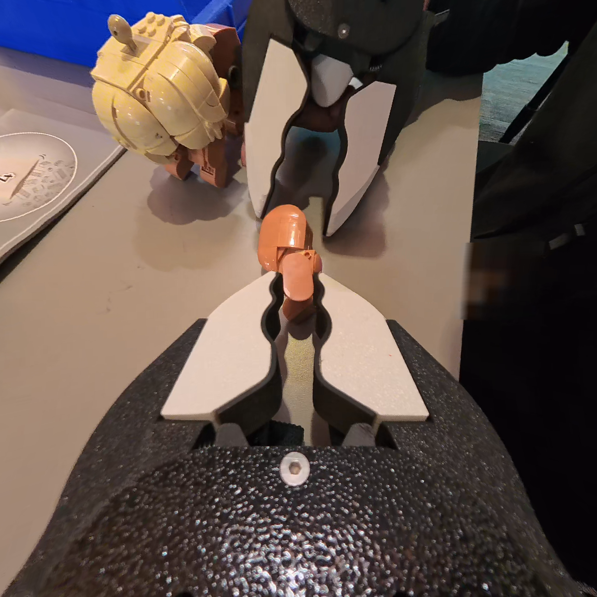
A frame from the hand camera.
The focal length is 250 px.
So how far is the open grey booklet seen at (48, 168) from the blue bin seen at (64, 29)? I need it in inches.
5.9 inches
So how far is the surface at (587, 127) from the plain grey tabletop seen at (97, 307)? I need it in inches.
13.6 inches
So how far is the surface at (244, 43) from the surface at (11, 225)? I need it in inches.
8.0 inches
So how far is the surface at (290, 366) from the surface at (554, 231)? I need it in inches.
8.2 inches
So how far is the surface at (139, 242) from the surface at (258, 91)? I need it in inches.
5.1 inches
